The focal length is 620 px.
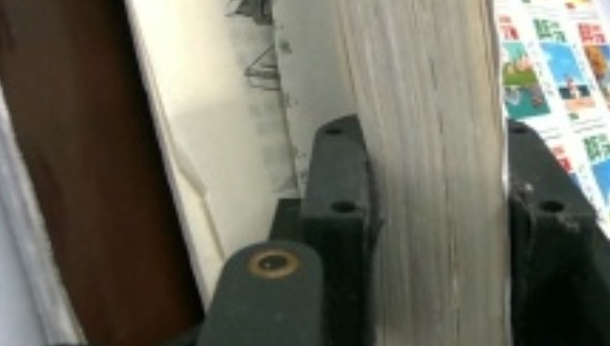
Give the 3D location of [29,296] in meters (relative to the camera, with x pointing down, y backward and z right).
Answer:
(0.020, -0.106, -0.044)

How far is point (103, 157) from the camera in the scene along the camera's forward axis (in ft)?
0.371

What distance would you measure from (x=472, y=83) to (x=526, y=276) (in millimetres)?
27

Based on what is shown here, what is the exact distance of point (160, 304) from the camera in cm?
11.3

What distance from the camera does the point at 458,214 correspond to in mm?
85

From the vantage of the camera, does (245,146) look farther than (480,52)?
Yes

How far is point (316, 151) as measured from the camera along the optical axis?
0.303 ft

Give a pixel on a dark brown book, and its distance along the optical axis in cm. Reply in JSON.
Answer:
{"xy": [55, 66], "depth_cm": 11.2}

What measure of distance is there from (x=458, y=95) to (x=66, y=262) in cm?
6.7

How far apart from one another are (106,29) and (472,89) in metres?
0.074

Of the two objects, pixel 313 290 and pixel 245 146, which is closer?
pixel 313 290

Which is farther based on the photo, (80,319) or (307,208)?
(80,319)

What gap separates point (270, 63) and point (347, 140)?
0.156ft

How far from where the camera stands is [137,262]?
0.368 ft

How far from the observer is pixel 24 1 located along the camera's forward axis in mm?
110

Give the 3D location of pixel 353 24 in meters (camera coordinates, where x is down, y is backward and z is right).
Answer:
(-0.023, -0.092, 0.007)

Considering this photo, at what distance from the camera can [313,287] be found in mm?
67

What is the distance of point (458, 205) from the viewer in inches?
3.35
